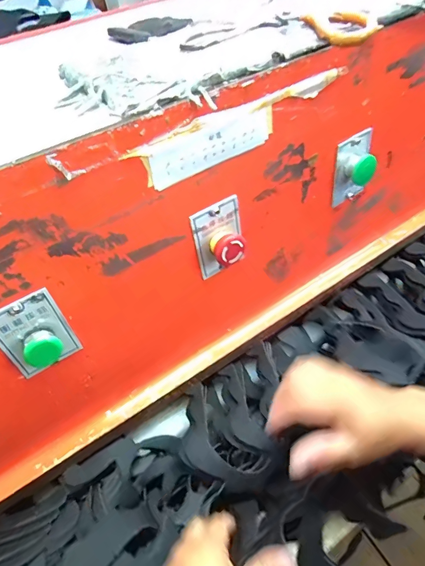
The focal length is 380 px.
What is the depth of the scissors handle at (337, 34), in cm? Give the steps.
Opposite edges: (308, 25), (381, 25)
Actual size ≈ 7.1 cm
Apparent size = 381 - 308 = 73 px
Depth = focal length * actual size / apparent size = 380 * 7.1 / 73 = 37.0 cm
